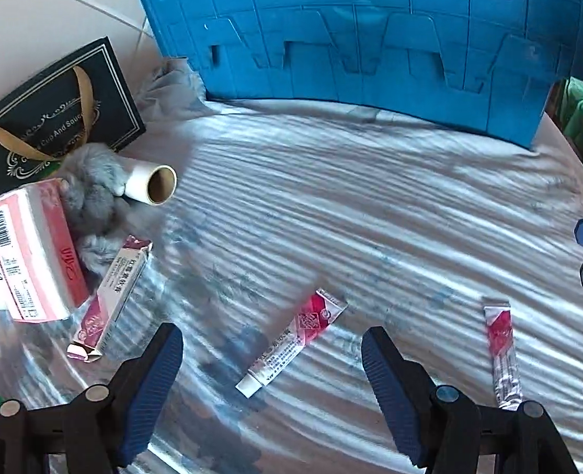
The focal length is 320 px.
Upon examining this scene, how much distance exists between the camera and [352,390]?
18.0 centimetres

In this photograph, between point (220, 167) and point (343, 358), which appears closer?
point (343, 358)

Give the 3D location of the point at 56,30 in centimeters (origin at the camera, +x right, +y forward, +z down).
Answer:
(-46.3, 41.7, -42.9)

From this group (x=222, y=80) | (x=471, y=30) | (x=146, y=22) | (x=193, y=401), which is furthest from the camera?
(x=146, y=22)

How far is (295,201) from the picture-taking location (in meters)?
0.30

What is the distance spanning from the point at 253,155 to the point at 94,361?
27.2 cm

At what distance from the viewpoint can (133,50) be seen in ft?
2.04

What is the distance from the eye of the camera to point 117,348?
0.21m

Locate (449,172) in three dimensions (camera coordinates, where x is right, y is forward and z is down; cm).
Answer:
(16.6, 30.4, -6.8)

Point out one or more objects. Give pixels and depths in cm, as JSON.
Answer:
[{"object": "opened pink carton", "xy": [111, 303], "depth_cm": 22.5}, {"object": "dark gift bag", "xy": [51, 117], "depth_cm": 31.6}, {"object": "tabletop", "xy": [375, 217], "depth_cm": 27.4}, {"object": "white paper roll", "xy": [150, 178], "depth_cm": 32.4}, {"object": "pink-and-white box", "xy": [30, 254], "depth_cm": 19.2}]

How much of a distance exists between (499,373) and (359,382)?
0.10 metres

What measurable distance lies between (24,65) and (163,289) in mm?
562

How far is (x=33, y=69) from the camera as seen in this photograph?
40.7 cm

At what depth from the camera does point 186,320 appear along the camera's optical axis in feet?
0.74

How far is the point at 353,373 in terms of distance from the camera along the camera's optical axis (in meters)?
0.19

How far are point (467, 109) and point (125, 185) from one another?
0.39 metres

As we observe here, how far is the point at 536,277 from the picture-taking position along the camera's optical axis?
0.21 metres

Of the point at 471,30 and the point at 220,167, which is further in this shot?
the point at 220,167
